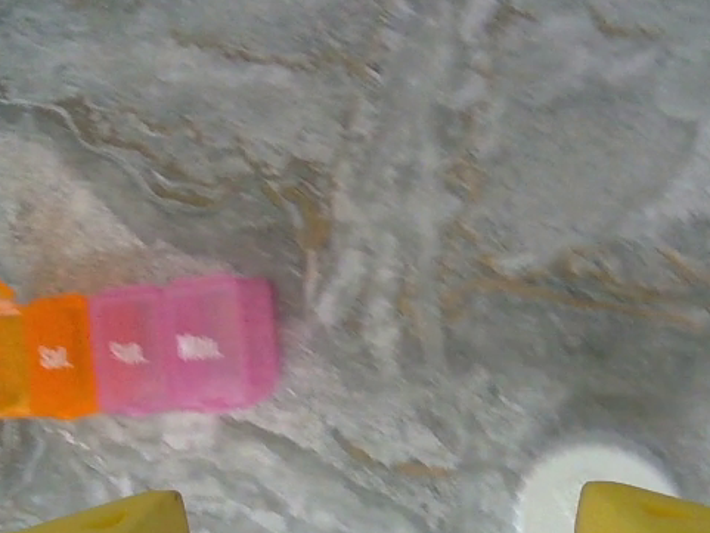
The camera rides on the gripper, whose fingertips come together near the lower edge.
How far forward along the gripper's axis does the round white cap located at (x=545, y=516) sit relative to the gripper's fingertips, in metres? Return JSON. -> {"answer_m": 0.039}
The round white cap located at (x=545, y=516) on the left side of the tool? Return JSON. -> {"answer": false}
